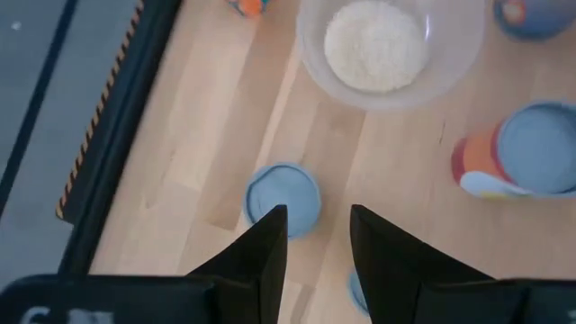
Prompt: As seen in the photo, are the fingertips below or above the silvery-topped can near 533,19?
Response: below

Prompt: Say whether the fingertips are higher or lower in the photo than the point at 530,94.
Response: lower

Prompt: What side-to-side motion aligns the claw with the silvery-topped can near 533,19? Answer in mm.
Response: 201 right

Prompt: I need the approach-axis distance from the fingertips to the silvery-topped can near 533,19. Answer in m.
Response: 0.185

